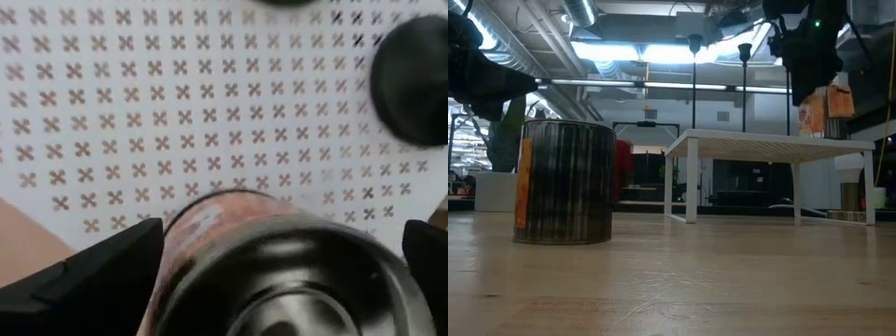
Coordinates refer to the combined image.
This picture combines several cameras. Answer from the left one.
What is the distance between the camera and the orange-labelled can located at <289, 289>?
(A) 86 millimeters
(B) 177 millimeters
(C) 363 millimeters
A

